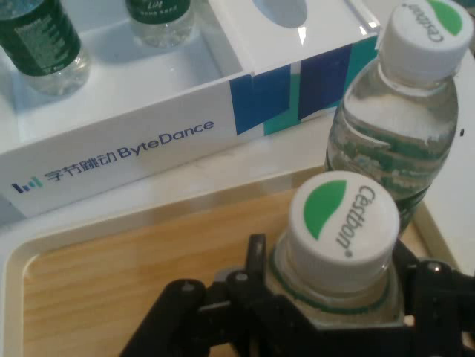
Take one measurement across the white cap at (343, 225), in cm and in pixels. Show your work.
Actual size ≈ 4.0 cm
Edge pixels: (335, 291), (351, 173)
Apparent size = √((351 - 335)² + (291 - 173)²) = 119 px
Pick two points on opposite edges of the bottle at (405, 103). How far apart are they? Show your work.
Actual size ≈ 4.9 cm
Edge pixels: (359, 76), (454, 133)
Apparent size = √((454 - 359)² + (133 - 76)²) = 111 px
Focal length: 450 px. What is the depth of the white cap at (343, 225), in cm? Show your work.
Depth = focal length × actual size / apparent size = 450 × 4.0 / 119 = 15.1 cm
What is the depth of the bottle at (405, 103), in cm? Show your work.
Depth = focal length × actual size / apparent size = 450 × 4.9 / 111 = 19.9 cm
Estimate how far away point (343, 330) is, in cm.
11.1
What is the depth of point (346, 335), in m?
0.111
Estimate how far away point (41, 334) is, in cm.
30.4
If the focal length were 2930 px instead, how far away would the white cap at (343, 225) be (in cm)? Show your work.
Depth = focal length × actual size / apparent size = 2930 × 4.0 / 119 = 98.5 cm
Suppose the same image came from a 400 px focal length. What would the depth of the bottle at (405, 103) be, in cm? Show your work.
Depth = focal length × actual size / apparent size = 400 × 4.9 / 111 = 17.7 cm
